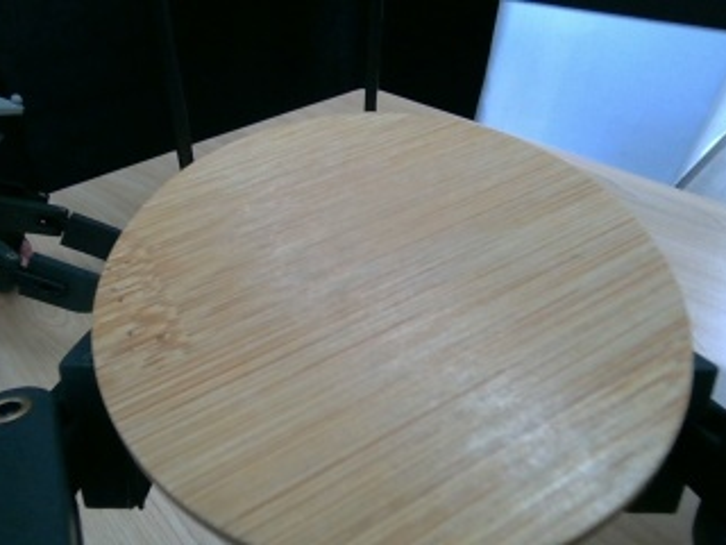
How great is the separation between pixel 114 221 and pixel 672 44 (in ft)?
5.523

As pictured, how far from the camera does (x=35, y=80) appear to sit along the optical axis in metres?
0.988

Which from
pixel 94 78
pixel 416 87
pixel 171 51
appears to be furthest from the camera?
pixel 416 87

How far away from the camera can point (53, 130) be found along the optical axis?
1.061m

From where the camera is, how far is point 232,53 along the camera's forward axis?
1325 mm

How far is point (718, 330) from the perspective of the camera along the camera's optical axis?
0.344m

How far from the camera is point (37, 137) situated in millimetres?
1040

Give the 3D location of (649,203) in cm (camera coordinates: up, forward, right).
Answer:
(6.2, 46.9, 25.6)

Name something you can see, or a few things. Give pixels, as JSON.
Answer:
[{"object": "lid", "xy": [391, 330]}]

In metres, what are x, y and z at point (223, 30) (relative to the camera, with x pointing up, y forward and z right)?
(0.643, 1.274, -0.372)

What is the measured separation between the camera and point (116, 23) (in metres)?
1.062

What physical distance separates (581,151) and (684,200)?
1477mm

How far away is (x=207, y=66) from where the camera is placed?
1.287m

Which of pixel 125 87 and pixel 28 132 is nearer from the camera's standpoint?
pixel 28 132

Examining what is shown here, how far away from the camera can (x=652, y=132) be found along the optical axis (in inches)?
65.58

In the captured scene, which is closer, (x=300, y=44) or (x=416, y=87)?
(x=300, y=44)

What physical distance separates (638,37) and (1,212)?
5.819ft

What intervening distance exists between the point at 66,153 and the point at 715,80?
69.58 inches
